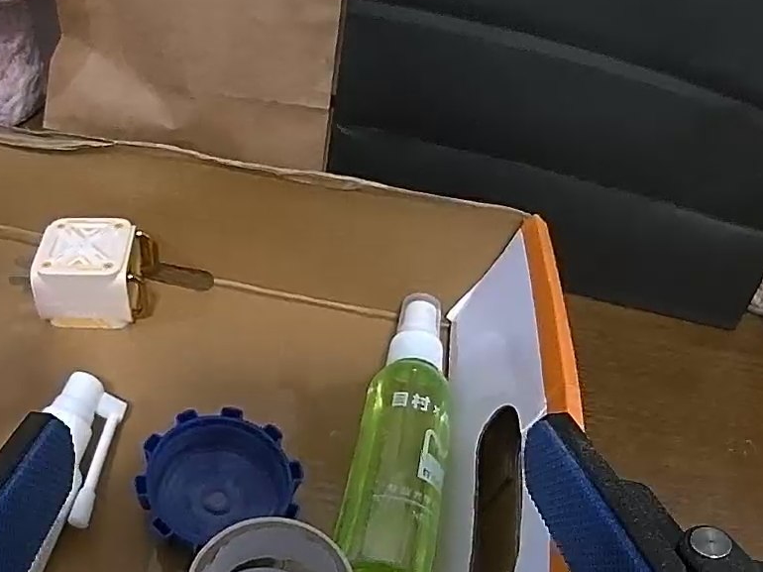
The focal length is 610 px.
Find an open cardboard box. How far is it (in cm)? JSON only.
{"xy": [508, 367], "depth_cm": 19.7}
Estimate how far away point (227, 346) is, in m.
0.257
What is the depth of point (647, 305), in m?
0.293
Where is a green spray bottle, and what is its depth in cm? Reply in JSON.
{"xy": [404, 466], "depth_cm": 18.2}
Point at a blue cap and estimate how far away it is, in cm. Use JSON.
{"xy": [218, 481], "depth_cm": 19.5}
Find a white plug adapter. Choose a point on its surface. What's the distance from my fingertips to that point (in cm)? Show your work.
Where the fingertips would meet: pixel (305, 413), depth ≈ 12.9 cm
White plug adapter: pixel (87, 273), depth ≈ 23.8 cm
Forward = object depth − fingertip depth = 23.8 − 12.9 = 10.9 cm
Right of the fingertips ≈ -8.8 cm
Down from the fingertips ≈ -2.5 cm
Total distance = √(forward² + right² + down²) = √(10.9² + (-8.8)² + (-2.5)²) = 14.2 cm
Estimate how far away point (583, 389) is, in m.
0.251
